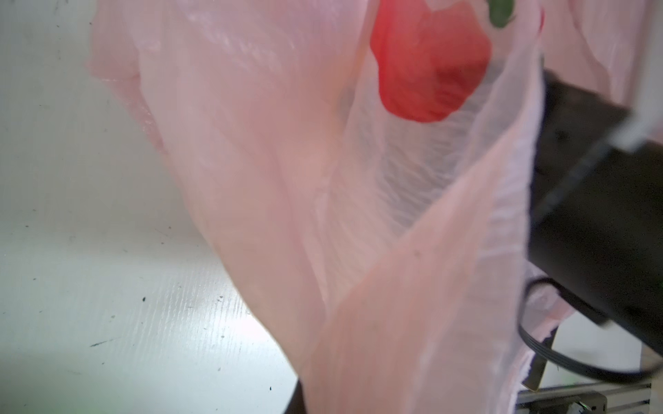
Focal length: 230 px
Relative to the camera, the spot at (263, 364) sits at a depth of 0.199 m.
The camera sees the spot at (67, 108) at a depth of 0.152 m.
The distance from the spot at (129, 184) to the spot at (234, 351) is 0.145 m.
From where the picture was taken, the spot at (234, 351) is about 0.190 m away.
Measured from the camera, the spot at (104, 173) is 0.160 m away.
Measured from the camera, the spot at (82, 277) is 0.156 m away.
